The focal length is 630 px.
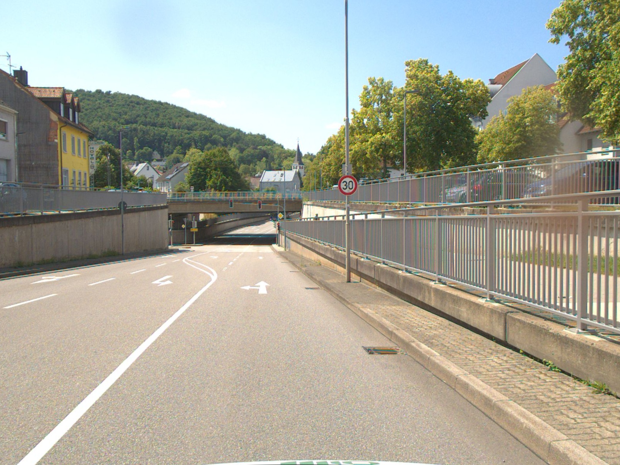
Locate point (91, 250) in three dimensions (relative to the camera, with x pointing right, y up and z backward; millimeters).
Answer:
(-12506, -962, -35520)

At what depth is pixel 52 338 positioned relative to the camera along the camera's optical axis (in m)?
8.95

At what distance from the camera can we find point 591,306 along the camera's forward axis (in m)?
6.10

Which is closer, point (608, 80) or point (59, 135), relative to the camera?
point (608, 80)

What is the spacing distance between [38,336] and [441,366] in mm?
6114

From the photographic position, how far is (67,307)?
1276 cm

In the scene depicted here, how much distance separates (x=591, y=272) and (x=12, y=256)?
906 inches

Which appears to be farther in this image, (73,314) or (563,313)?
(73,314)

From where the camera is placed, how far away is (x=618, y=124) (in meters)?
17.6

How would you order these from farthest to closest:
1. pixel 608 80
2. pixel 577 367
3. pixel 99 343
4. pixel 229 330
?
pixel 608 80, pixel 229 330, pixel 99 343, pixel 577 367

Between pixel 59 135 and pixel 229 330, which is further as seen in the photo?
pixel 59 135

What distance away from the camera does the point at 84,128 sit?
6545 centimetres

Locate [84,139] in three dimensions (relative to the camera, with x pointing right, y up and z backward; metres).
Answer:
(-23.67, 9.34, -65.17)

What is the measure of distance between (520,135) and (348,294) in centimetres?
4173

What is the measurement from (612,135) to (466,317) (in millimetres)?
11476

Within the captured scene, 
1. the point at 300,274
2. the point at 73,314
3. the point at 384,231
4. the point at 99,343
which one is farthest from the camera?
the point at 300,274

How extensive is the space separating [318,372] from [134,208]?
42647 millimetres

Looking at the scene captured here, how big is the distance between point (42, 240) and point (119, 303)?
15684 millimetres

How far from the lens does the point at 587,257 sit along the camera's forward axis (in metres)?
6.04

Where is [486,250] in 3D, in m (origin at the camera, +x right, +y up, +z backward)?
(2.47, -0.24, -8.80)

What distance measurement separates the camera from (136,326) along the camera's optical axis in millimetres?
10302

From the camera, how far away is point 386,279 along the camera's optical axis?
14724 mm

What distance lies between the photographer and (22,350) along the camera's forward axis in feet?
26.6
